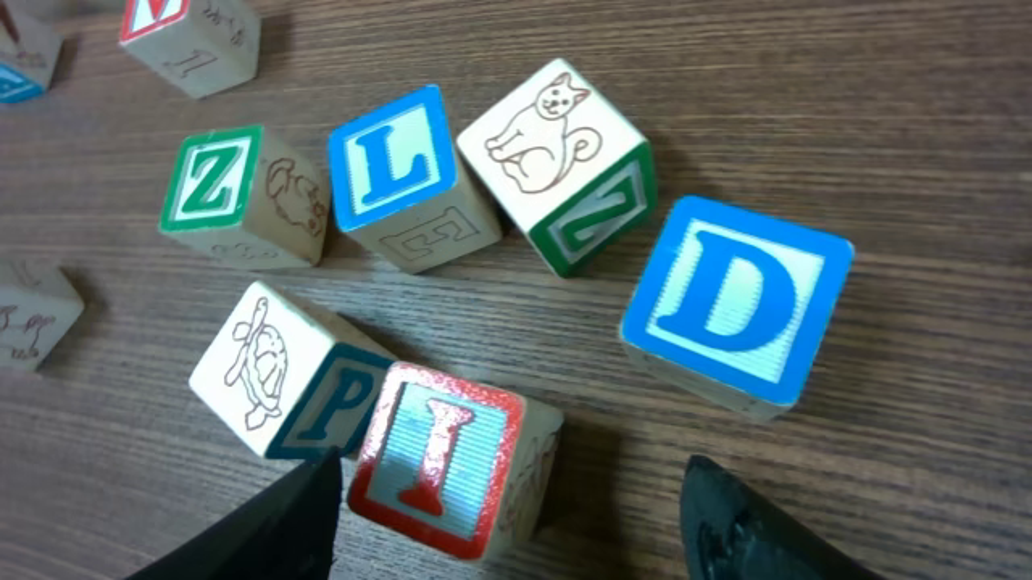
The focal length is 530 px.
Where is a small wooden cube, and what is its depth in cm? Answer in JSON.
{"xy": [457, 456], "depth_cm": 9.5}
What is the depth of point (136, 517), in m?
0.15
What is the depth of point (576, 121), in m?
0.11
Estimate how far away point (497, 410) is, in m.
0.10
